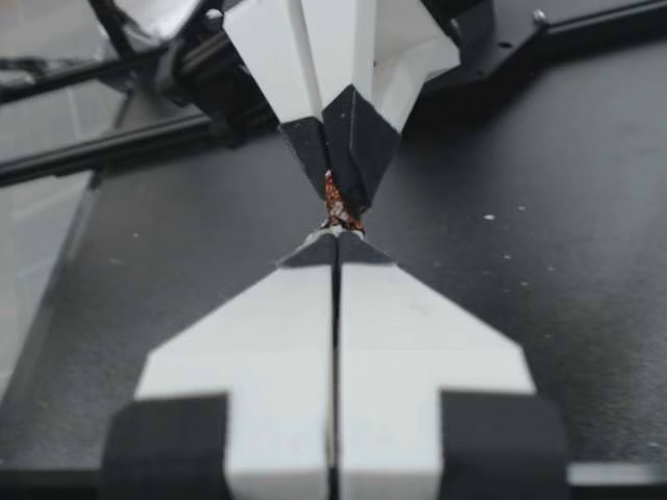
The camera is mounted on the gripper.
The distance separating the surface at (278, 188) and the surface at (625, 320) is roughly 0.277 meters.
When the surface at (38, 175) and the surface at (278, 188) are compared by distance to the camera, the closer is the surface at (278, 188).
Taking depth into account, the surface at (33, 121) and the surface at (385, 214) are 0.484 meters apart.
The range from the camera to the surface at (569, 228) is 0.412 meters.
Between the surface at (33, 121) and the surface at (564, 326), the one that comes first in depth is the surface at (564, 326).
In this image, the depth of the surface at (625, 320) is roughly 0.355 meters.
As far as I can tell, the surface at (385, 214) is 0.469 meters from the camera.
